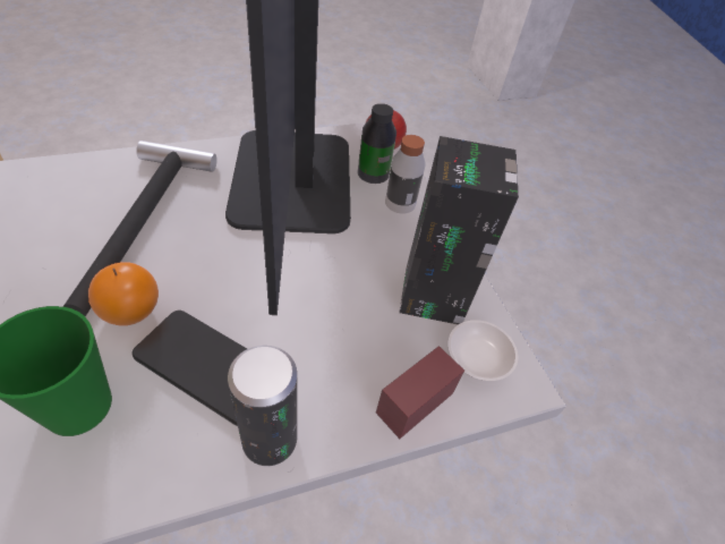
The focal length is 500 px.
farther from camera: the block seen at 418,391 or the can seen at 265,402? Reply in plain English.
Answer:
I'd go with the block.
Depth to the cup seen at 43,362, please. Reply in plain English.
Answer:
Close to 46.3 cm.
Need the closer of the spot at pixel 566,541 and the phone seen at 192,359 to the camera. Reply in plain English.
Answer:
The phone seen at 192,359, I think.
Depth to the spot at pixel 286,439, please. Reply in plain English.
Answer:
The depth is 43.2 cm.
